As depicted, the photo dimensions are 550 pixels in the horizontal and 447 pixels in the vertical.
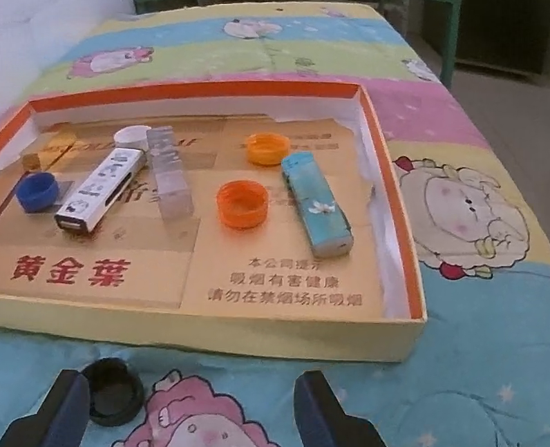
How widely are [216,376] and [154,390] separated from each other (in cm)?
2.8

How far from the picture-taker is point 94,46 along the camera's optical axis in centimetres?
56.4

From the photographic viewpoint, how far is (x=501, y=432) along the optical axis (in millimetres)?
157

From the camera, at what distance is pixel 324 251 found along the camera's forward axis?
228 mm

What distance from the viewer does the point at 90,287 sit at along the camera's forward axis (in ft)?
0.701

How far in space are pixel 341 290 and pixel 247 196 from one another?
0.082 m

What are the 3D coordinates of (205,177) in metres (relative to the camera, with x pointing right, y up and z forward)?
(-0.045, 0.031, 0.280)

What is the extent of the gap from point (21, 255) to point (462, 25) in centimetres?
208.4

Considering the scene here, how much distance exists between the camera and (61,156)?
31.5cm

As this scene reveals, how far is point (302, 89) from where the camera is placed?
0.334m

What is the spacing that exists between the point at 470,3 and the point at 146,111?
1.923m

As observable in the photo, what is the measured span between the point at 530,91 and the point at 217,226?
2125mm

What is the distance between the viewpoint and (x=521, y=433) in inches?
6.13

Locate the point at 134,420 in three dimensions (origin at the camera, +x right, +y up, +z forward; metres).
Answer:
(-0.058, -0.084, 0.161)

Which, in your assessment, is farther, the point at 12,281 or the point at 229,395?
the point at 12,281

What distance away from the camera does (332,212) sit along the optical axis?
239mm

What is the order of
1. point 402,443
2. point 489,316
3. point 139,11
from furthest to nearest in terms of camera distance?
point 139,11 → point 489,316 → point 402,443

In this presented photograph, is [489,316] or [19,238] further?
[19,238]

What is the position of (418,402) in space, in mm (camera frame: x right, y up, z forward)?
(67, -76, 170)

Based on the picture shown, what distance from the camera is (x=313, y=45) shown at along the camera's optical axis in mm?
504

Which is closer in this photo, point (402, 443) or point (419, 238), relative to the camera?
point (402, 443)

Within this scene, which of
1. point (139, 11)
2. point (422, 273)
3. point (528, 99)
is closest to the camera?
point (422, 273)

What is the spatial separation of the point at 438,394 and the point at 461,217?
0.129m
